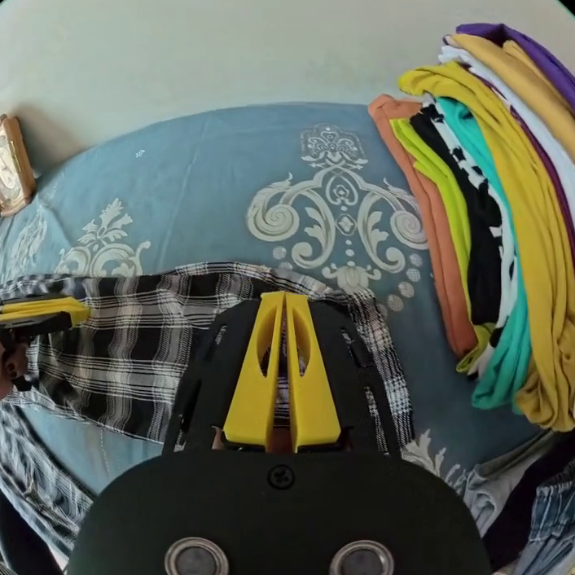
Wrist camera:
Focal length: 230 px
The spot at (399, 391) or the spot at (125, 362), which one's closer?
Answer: the spot at (399, 391)
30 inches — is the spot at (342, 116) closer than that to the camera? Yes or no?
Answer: yes
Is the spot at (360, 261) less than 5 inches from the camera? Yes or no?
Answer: no
